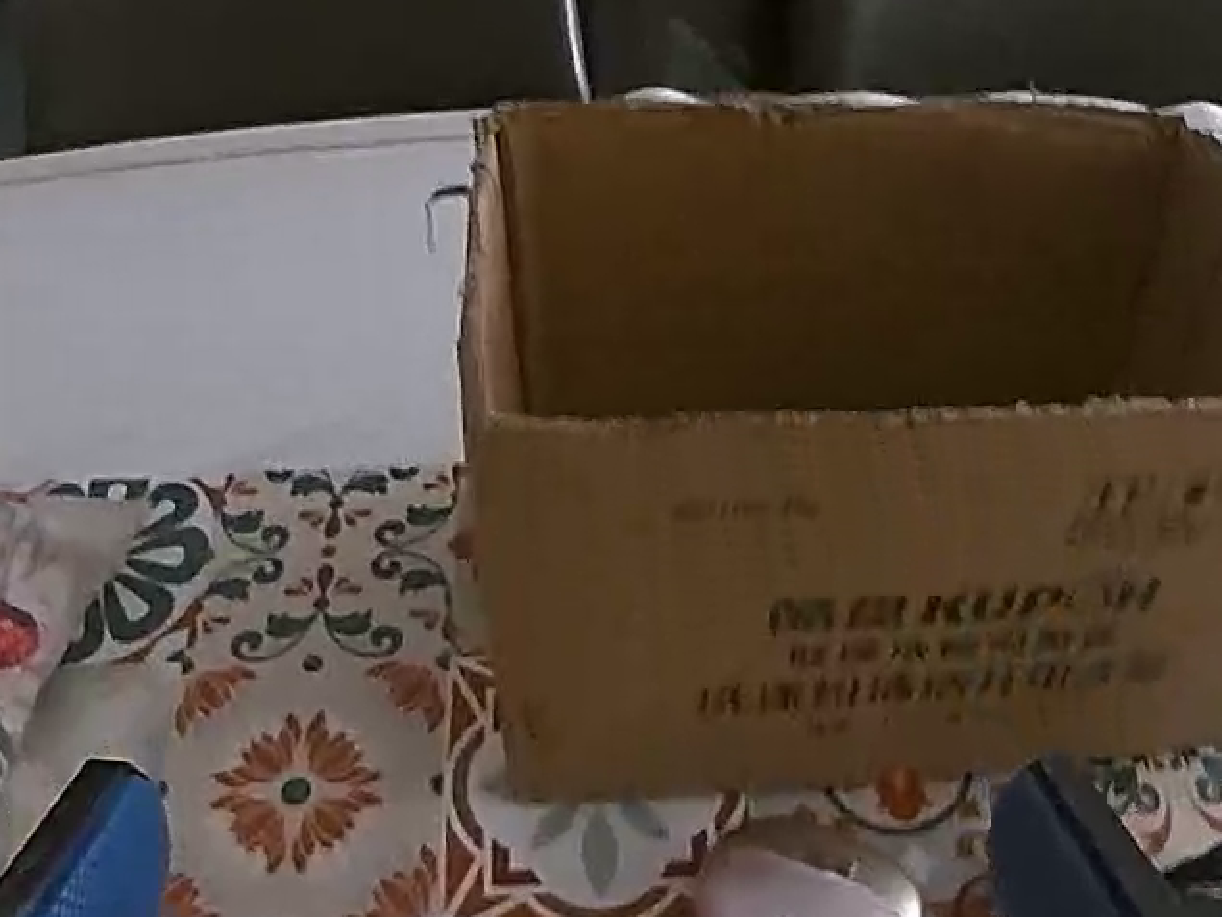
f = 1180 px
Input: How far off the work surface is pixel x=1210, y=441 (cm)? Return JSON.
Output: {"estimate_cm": 14.6}
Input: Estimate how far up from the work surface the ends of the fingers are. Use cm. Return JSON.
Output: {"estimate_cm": 19.9}
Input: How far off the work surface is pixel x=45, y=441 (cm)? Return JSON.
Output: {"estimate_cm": 0.0}
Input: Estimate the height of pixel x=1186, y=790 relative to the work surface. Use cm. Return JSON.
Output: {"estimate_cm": 0.0}
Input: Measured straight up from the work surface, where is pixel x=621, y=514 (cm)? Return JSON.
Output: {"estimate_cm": 13.3}
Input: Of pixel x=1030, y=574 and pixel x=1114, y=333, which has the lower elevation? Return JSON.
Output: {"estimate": "pixel x=1114, y=333"}
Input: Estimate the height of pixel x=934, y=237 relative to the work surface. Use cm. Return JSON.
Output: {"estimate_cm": 10.6}
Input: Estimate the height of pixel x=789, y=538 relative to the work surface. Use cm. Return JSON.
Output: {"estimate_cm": 12.3}
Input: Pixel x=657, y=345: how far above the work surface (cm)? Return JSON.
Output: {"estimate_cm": 6.6}
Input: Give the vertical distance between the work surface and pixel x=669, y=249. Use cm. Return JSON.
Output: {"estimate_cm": 10.4}
